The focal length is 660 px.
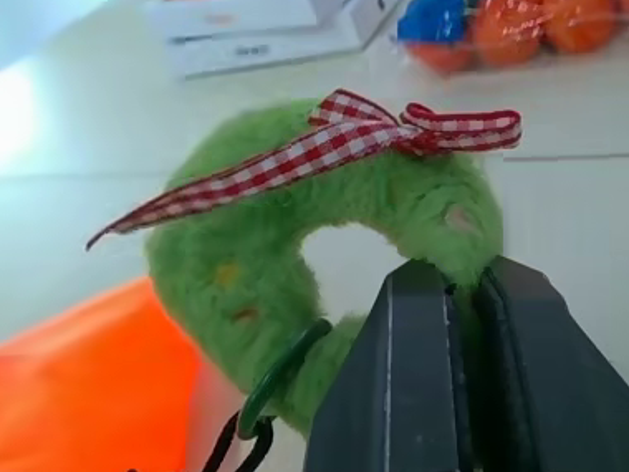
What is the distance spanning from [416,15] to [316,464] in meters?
0.35

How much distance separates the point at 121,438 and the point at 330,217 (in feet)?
0.47

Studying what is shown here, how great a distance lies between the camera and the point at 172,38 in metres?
0.53

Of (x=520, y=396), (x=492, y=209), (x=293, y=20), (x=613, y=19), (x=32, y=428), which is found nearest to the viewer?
(x=520, y=396)

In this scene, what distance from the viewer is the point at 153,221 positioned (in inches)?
4.56

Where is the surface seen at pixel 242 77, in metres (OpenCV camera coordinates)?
(-0.053, -0.120, 0.501)

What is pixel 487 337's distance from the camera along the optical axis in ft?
0.26

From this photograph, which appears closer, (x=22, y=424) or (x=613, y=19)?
(x=22, y=424)

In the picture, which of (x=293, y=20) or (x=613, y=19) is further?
(x=293, y=20)

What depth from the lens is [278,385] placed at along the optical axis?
0.338 feet

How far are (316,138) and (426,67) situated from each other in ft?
1.03

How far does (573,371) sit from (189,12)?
0.49 m

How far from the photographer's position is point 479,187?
0.322 ft

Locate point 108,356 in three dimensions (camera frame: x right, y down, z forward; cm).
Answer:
(-7.5, 4.5, 25.1)

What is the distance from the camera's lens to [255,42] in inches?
19.38

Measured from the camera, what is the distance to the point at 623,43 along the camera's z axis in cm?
32.4

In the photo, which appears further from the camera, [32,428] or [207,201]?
[32,428]

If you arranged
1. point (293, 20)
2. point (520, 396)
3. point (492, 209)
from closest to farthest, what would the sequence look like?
1. point (520, 396)
2. point (492, 209)
3. point (293, 20)

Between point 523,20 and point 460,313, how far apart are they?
0.31 metres

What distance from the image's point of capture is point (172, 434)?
0.22 metres

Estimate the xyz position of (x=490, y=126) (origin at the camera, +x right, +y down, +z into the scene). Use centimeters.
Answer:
(2.8, -1.7, 10.0)

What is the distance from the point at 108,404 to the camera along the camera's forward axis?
0.23m

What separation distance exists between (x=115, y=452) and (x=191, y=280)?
12.8 centimetres
